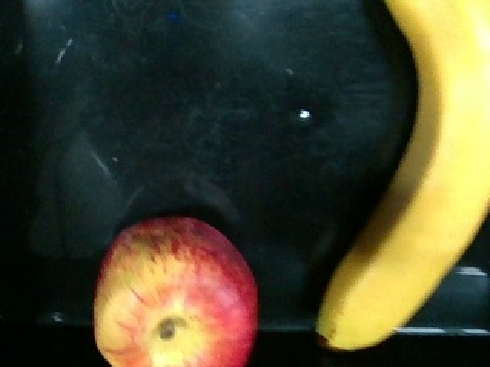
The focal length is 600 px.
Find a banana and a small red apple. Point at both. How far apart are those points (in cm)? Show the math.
Banana: at (449, 6), depth ≈ 22.6 cm
Small red apple: at (175, 287), depth ≈ 23.1 cm
Difference across the image ≈ 15.0 cm
Depth difference = 23.1 - 22.6 = 0.5 cm
Distance = √(difference across the image² + depth difference²) = √(15.0² + 0.5²) = 15.0 cm
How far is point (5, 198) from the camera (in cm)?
29.1
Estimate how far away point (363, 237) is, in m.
0.277
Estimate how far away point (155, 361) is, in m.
0.237
